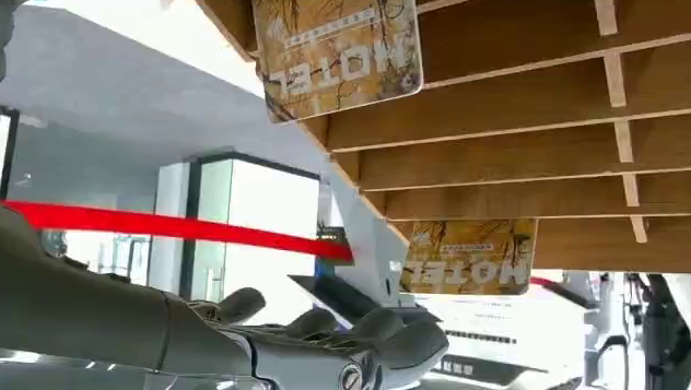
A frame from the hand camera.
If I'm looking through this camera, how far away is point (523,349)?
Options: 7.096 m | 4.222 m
7.096 m
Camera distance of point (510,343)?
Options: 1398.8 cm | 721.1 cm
721.1 cm
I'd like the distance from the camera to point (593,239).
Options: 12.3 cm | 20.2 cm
20.2 cm
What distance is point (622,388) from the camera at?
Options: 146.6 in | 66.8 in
66.8 in
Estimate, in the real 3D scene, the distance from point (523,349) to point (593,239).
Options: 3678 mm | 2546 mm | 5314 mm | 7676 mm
7676 mm
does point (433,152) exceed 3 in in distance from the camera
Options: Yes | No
Yes
